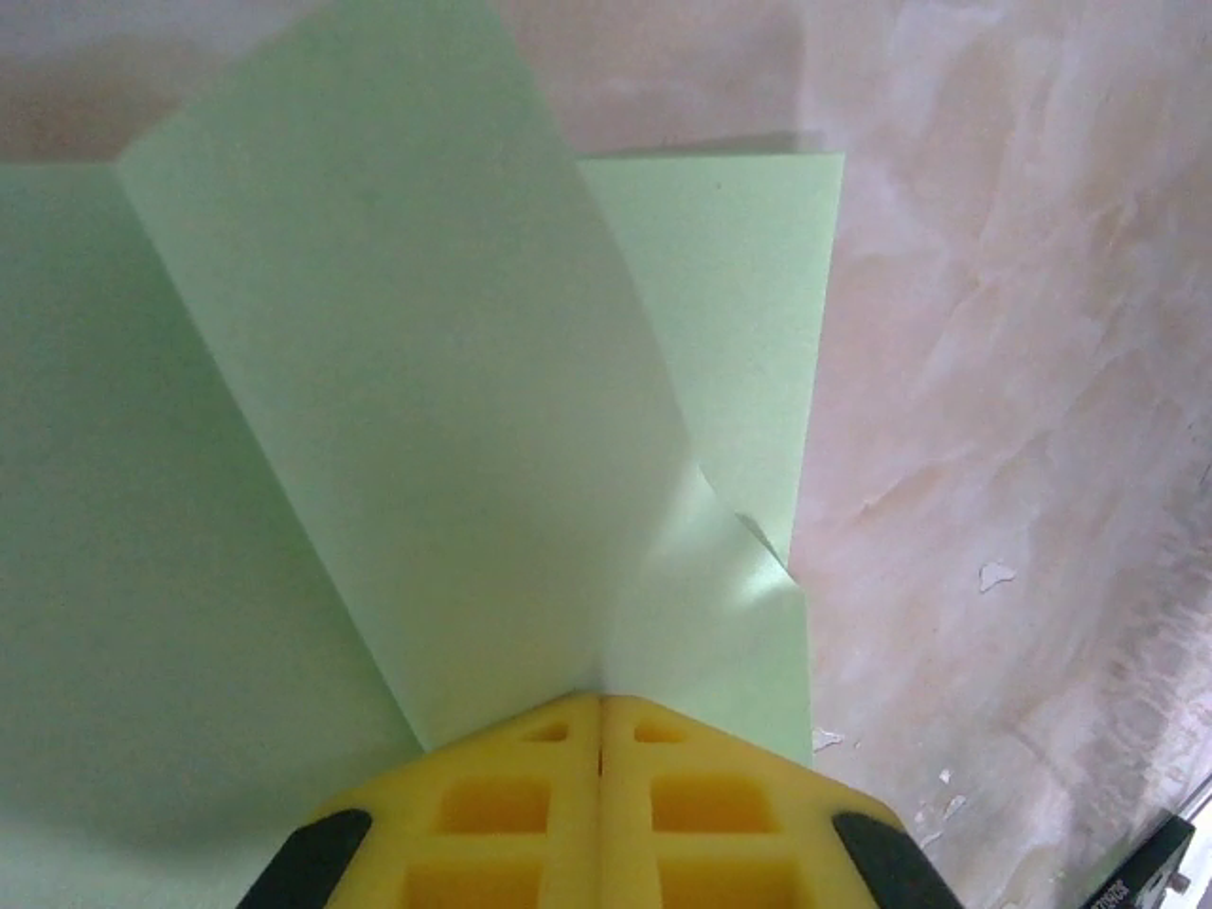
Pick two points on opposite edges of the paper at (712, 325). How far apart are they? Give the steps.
True size: about 3.8 cm
Endpoints: (712, 156), (712, 485)
Size in the image = 485 - 156 = 329 px
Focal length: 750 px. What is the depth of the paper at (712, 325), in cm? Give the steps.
Depth = focal length * true size / size in the image = 750 * 3.8 / 329 = 8.7 cm
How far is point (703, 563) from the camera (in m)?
0.10
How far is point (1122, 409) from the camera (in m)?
0.16
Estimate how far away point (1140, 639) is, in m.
0.23
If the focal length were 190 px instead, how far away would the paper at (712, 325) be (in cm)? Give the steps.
Depth = focal length * true size / size in the image = 190 * 3.8 / 329 = 2.2 cm
